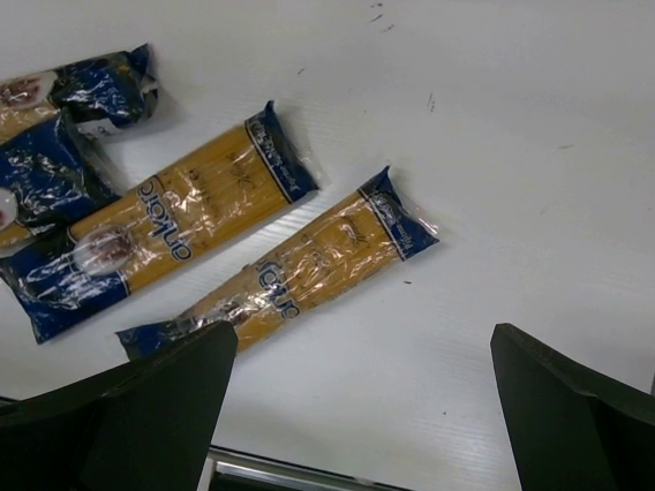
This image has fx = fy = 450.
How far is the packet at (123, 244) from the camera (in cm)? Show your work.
True span ~ 27.5 cm
Opposite edges: (22, 304), (292, 146)
Apparent span = sqrt((292 - 22)**2 + (304 - 146)**2) = 313 px
Distance from the camera = focal length * true span / apparent span = 450 * 27.5 / 313 = 39.5 cm
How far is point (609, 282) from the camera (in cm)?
39.0
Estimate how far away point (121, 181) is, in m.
0.41
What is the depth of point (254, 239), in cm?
40.3
